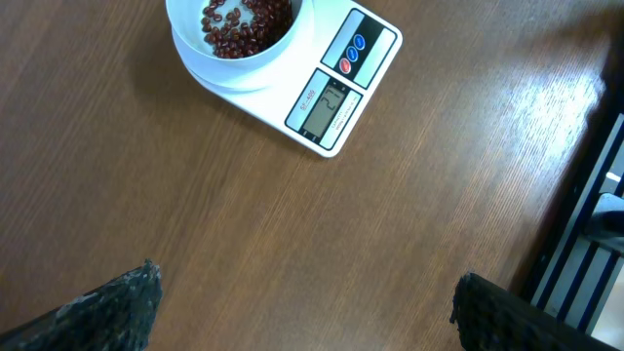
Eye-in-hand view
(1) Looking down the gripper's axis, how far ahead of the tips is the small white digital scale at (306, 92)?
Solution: 10.0 in
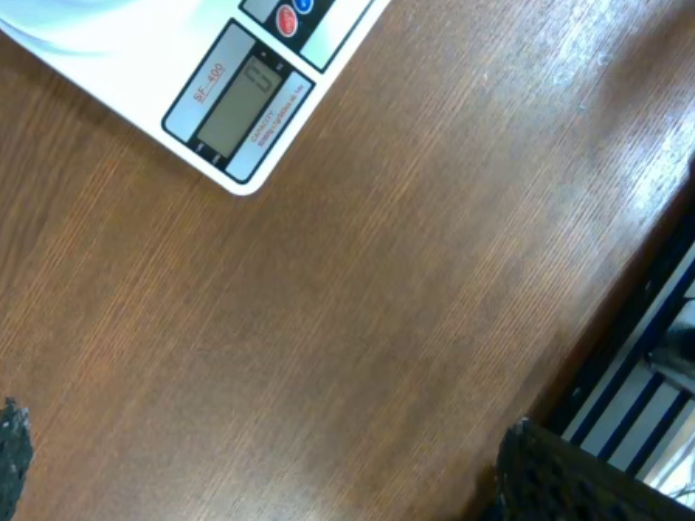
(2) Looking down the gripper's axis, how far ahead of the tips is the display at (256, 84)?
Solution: 8.4 in
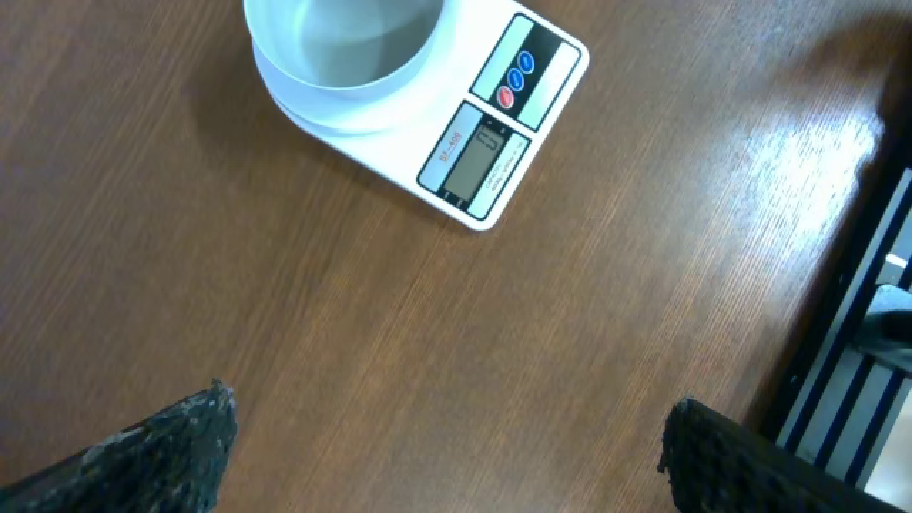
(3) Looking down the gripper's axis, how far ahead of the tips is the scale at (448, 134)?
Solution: 10.1 in
